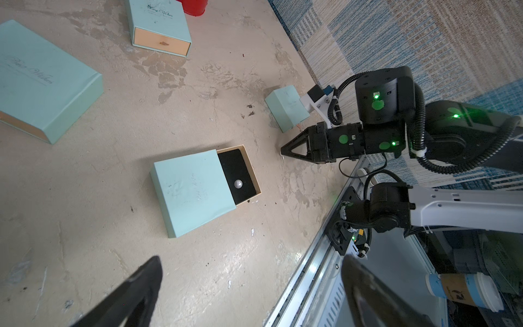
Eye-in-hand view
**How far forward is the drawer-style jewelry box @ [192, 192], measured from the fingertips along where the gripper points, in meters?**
roughly 0.132 meters

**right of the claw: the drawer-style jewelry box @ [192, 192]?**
no

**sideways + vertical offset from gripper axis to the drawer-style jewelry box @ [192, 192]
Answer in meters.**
left by 0.079 meters, down by 0.057 meters

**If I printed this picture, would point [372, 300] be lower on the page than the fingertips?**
yes

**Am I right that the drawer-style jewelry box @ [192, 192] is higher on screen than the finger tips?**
yes

